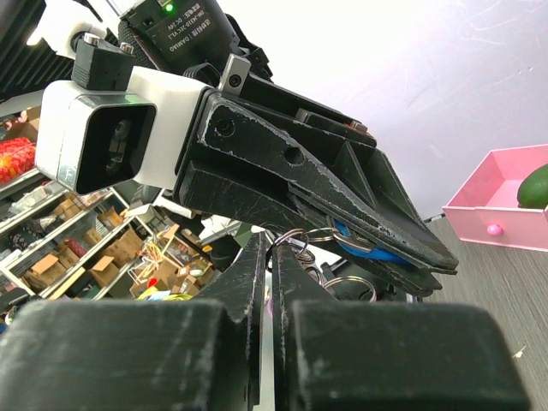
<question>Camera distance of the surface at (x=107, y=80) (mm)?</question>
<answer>136 millimetres</answer>
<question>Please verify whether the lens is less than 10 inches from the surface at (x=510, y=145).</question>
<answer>no</answer>
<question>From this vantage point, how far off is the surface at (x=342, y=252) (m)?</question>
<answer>0.156 metres</answer>
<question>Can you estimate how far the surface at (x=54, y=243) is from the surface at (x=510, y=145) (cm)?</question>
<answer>408.2 centimetres</answer>
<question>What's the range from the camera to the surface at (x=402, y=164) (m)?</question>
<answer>0.715 metres</answer>
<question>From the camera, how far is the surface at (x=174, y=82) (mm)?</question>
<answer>158 millimetres</answer>
